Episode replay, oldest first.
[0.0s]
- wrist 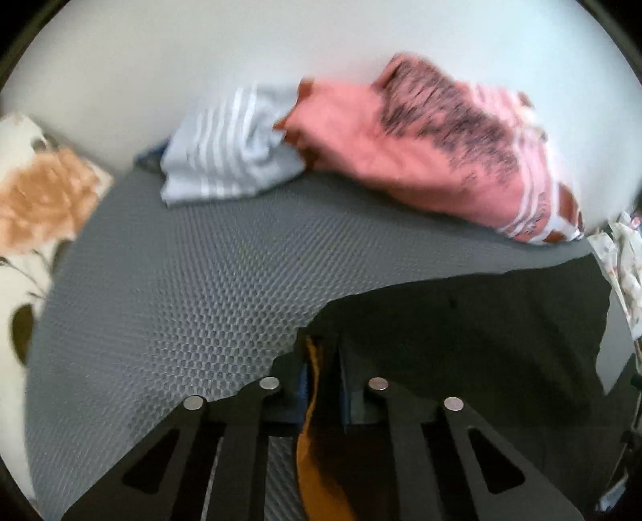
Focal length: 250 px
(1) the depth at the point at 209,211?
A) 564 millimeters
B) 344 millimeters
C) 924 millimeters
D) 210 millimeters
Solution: D
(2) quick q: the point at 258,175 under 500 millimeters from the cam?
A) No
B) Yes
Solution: B
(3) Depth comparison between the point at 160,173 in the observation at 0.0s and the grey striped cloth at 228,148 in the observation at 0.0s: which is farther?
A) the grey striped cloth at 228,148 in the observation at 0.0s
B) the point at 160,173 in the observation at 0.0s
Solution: B
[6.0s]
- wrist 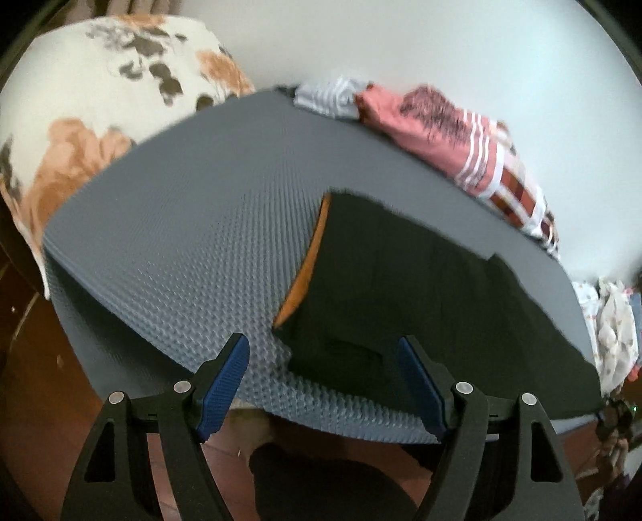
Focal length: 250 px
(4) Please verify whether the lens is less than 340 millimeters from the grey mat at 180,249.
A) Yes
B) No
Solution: A
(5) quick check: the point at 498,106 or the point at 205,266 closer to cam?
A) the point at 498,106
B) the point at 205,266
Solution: B
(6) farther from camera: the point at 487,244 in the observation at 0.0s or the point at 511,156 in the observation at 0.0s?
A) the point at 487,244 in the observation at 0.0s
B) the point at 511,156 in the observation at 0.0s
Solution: A
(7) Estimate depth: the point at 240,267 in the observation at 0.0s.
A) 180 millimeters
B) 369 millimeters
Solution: A
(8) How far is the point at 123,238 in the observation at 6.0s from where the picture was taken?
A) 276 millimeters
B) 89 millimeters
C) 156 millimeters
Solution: C
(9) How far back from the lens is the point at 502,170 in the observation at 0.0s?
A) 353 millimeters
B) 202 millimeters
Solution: B
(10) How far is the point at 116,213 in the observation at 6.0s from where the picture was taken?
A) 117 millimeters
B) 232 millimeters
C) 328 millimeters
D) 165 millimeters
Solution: D
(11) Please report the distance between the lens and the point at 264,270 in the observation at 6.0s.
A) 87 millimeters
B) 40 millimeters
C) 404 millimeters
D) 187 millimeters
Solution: D
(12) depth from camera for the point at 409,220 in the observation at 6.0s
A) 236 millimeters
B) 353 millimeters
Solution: A
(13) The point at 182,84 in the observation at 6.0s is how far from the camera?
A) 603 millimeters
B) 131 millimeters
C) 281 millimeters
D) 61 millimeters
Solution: C
